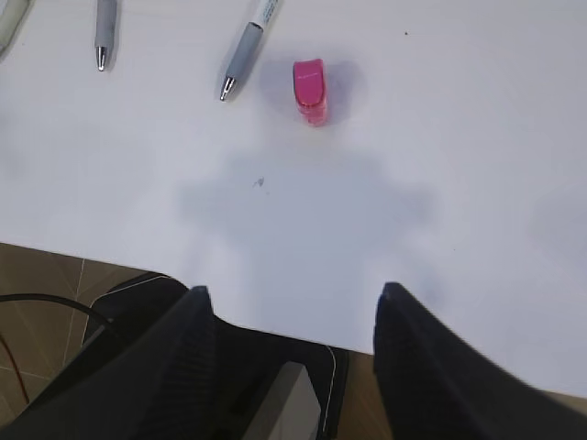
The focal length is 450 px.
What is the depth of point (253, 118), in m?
0.31
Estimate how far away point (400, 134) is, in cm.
29.7
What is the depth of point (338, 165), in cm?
30.1
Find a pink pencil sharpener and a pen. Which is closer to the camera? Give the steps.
Pink pencil sharpener: pixel (308, 72), depth ≈ 27.6 cm
Pen: pixel (243, 55), depth ≈ 30.7 cm
Depths: 27.6 < 30.7
Closer: pink pencil sharpener
